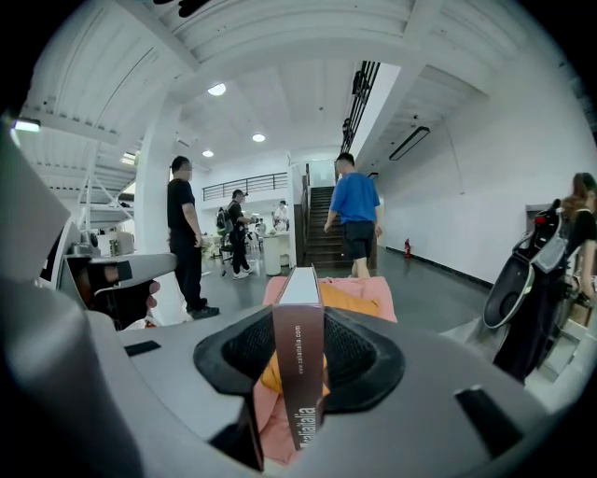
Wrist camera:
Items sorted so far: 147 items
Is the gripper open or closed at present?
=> The gripper appears to be open, with its jaws apart around an object.
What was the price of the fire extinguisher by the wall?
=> The photo cannot show that.
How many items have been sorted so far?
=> A total of 147 items have been sorted so far.
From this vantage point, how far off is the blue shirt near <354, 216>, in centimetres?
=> 134 cm.
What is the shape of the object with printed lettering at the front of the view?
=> It is a rectangular box-like shape.
